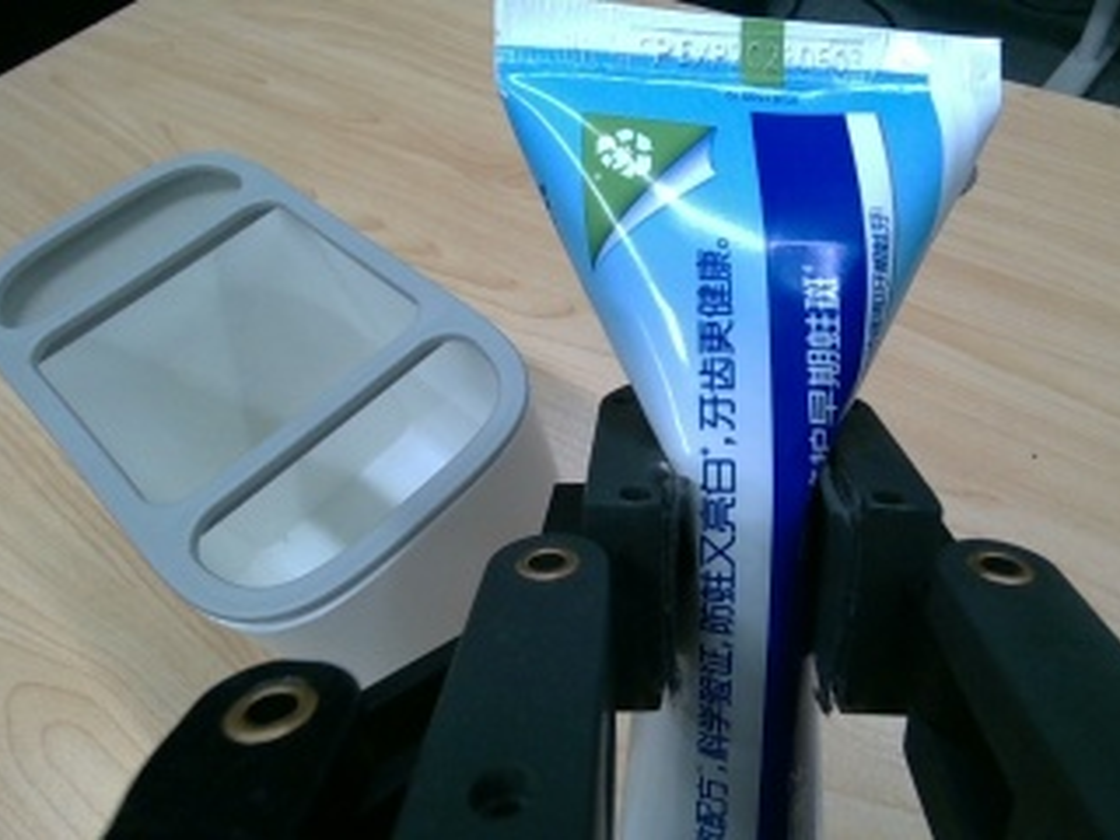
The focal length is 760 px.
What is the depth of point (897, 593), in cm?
7.7
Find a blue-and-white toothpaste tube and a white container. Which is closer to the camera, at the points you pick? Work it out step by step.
Blue-and-white toothpaste tube: pixel (747, 148), depth ≈ 8.2 cm
White container: pixel (274, 393), depth ≈ 19.8 cm
Comparison: 8.2 < 19.8
Answer: blue-and-white toothpaste tube
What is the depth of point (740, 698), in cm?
8.8
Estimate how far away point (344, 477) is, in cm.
16.2
